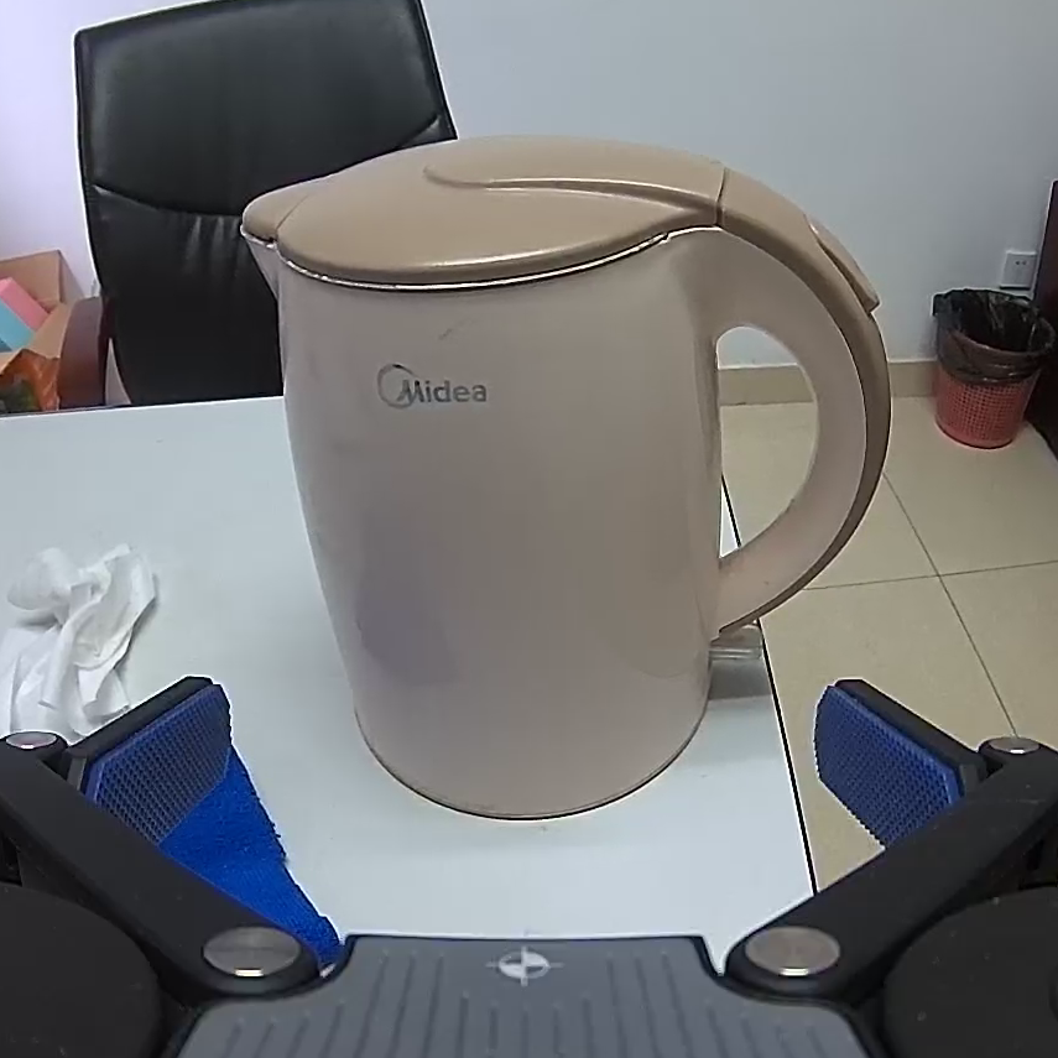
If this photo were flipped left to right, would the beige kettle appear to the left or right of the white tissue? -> Left.
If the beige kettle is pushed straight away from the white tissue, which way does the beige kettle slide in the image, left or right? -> Right.
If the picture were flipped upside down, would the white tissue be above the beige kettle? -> Yes.
